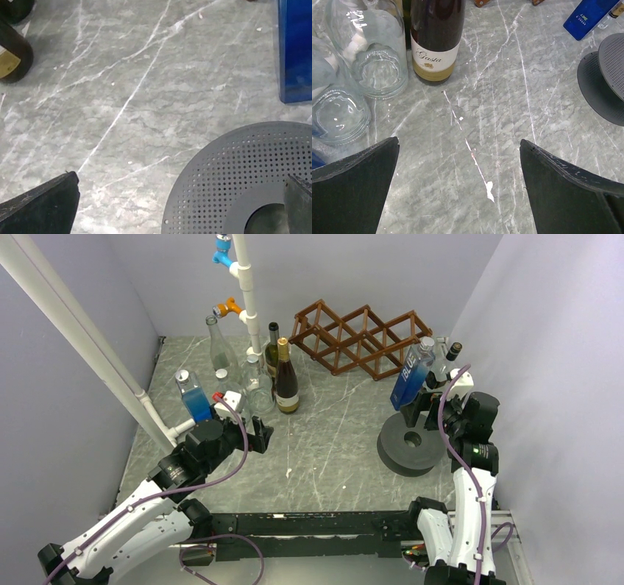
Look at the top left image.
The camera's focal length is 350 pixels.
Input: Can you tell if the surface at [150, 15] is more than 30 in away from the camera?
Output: no
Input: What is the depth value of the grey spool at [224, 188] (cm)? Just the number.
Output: 30.2
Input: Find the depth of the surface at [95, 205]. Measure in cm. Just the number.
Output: 41.0
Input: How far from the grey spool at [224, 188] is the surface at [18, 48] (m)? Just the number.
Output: 0.335
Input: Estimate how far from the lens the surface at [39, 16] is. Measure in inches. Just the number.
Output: 21.2
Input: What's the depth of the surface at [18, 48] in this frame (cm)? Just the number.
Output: 48.3
